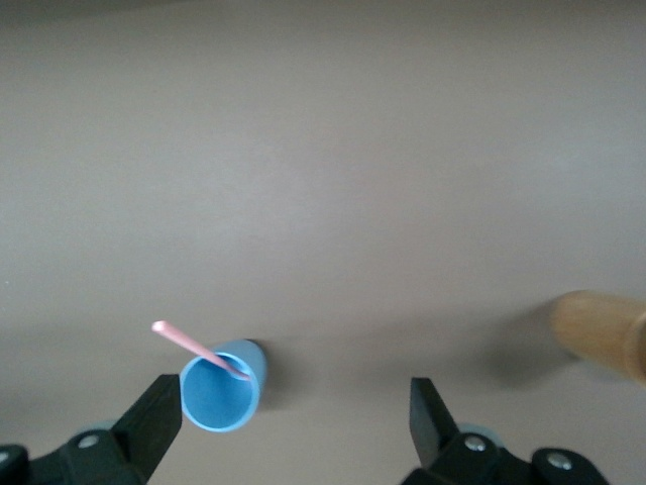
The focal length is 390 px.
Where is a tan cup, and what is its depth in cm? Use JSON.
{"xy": [600, 327], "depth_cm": 39.6}
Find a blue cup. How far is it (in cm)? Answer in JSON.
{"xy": [220, 401], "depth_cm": 41.4}
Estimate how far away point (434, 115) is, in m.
0.48
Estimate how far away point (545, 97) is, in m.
0.47
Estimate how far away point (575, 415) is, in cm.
47.3
